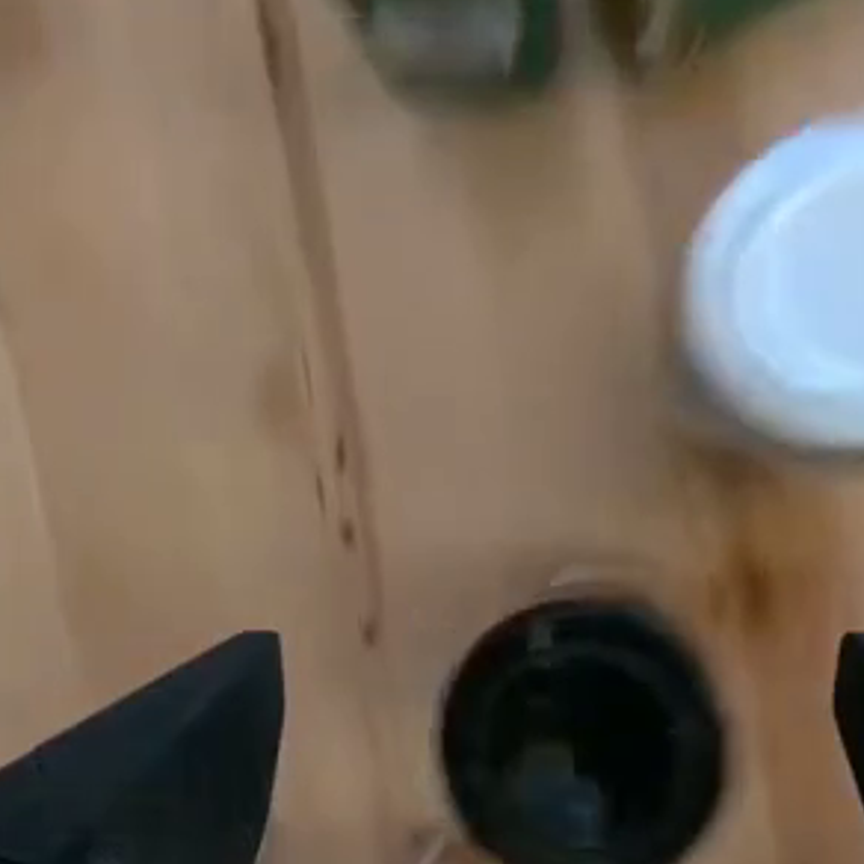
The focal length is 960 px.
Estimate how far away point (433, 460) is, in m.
0.246
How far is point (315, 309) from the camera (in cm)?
25.0
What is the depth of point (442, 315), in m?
0.244
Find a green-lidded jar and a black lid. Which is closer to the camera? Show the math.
Green-lidded jar: pixel (460, 28), depth ~ 20.8 cm
Black lid: pixel (584, 738), depth ~ 13.7 cm
Depths: 13.7 < 20.8
Closer: black lid
